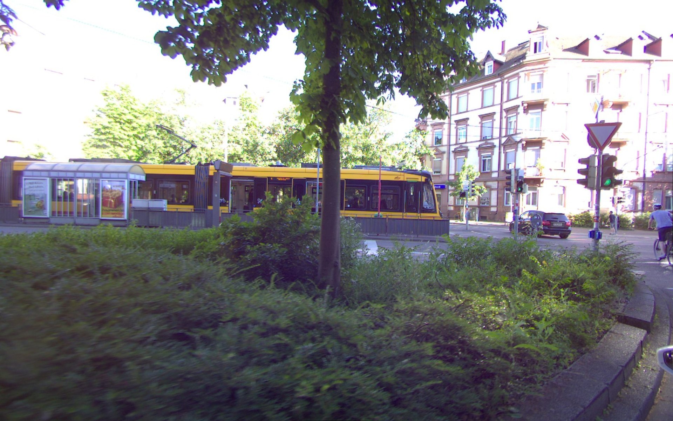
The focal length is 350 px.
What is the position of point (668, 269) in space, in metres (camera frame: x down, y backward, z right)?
(1.51, -9.53, 9.09)

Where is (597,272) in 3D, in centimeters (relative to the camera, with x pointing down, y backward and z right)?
(91, -550, 412)

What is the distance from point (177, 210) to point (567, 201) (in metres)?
35.5

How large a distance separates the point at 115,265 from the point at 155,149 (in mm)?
35049

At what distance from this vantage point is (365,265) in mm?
5387

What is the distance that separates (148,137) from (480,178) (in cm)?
3668

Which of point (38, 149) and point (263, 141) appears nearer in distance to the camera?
point (263, 141)

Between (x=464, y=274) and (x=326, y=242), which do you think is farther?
(x=464, y=274)

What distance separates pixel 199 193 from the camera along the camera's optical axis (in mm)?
18517

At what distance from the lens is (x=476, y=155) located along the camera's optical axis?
40.5 meters

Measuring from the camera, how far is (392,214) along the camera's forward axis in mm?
18048

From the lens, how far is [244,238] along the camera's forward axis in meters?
5.43

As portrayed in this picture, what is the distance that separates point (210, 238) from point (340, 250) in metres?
2.14

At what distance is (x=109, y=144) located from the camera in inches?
1400

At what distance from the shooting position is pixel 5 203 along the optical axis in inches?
758

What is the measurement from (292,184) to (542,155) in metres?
28.2

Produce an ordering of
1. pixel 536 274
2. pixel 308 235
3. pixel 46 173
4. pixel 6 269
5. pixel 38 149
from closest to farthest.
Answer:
pixel 6 269
pixel 308 235
pixel 536 274
pixel 46 173
pixel 38 149

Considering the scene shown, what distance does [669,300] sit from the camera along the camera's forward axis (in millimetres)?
6239

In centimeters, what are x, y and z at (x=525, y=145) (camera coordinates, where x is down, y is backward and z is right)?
(-663, -3524, 1908)

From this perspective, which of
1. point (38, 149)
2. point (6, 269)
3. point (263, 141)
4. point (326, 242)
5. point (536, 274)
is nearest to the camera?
point (6, 269)

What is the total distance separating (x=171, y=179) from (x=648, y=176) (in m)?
42.7

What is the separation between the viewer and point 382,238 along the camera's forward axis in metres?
15.1

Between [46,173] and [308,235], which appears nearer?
[308,235]
